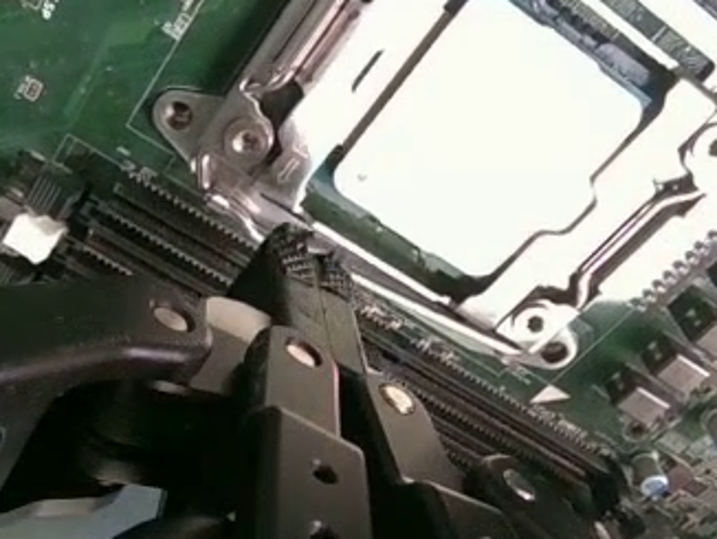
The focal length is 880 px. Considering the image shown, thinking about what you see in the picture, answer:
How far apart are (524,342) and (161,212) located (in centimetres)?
7.9

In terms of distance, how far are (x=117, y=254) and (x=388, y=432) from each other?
0.081m

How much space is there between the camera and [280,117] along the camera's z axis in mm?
158

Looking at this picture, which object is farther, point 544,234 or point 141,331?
point 544,234

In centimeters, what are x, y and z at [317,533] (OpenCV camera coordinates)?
(-0.4, 2.5, 8.2)

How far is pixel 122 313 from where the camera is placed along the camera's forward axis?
10.3 cm

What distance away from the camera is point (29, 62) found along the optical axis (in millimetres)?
155

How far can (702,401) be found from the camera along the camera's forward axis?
204 millimetres

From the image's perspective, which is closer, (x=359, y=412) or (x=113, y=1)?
(x=359, y=412)

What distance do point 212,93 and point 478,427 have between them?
0.320ft

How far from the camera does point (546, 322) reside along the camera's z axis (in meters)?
0.183

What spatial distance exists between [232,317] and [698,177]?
0.092m

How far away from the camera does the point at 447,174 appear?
16.2 cm

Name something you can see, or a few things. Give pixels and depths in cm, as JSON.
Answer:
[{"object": "cover", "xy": [381, 16], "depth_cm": 14.8}, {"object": "cpu", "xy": [511, 104], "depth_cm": 15.7}]

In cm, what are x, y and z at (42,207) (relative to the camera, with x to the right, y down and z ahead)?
(-5.7, -1.1, 15.4)

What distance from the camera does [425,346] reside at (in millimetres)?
191

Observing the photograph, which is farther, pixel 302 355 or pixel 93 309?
pixel 302 355

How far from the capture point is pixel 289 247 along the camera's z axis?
15.3 cm
